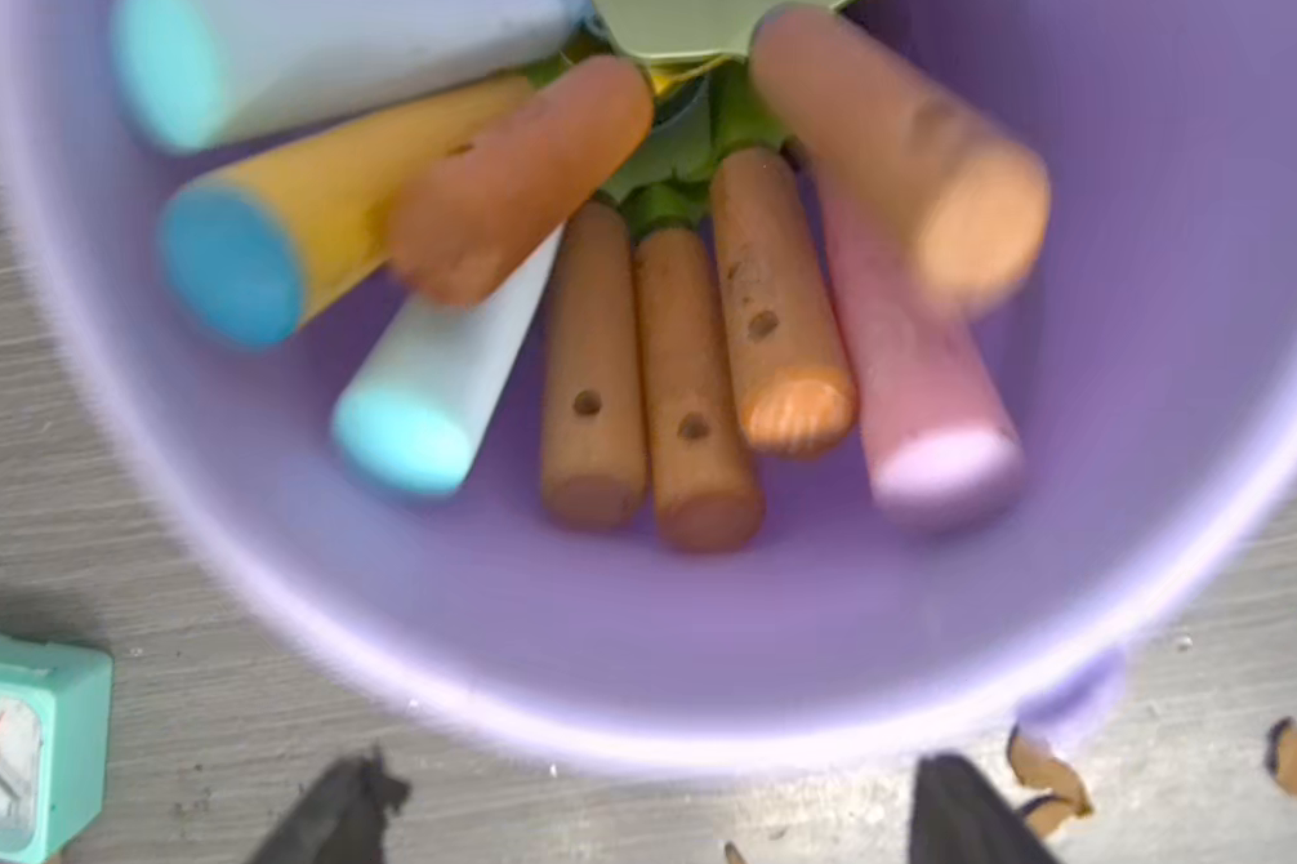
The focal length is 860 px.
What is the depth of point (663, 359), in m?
0.188
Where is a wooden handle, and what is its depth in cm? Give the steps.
Location: (476, 212)
Edges: (480, 132), (564, 220)
Size in pixels = sqrt((564 - 480)^2 + (220 - 132)^2) = 122 px
Physical size: about 2.1 cm
Distance = focal length * physical size / size in pixels = 860 * 2.1 / 122 = 14.8 cm
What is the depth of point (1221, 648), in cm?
29.4
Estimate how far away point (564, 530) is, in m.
0.165
